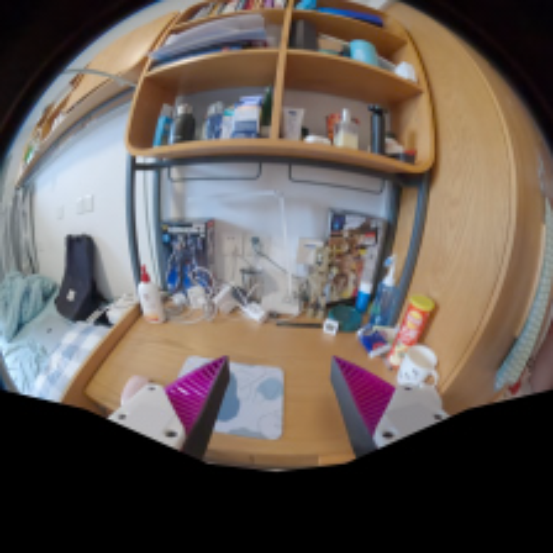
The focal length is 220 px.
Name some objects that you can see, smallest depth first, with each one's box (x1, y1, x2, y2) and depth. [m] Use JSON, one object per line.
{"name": "white power strip", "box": [109, 383, 185, 449], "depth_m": 0.067}
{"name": "dark thermos bottle", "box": [368, 104, 385, 156], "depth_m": 0.404}
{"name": "white mug", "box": [397, 346, 439, 388], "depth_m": 0.421}
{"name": "dark thermos bottle", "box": [168, 104, 195, 143], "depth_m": 0.434}
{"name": "blue patterned mouse pad", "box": [178, 356, 284, 439], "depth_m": 0.435}
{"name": "red chip canister", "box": [388, 296, 434, 368], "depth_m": 0.451}
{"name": "white bottle with red cap", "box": [138, 264, 165, 323], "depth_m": 0.621}
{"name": "clear blue spray bottle", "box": [370, 254, 395, 326], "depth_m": 0.686}
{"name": "white power strip", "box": [244, 304, 269, 323], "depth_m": 0.713}

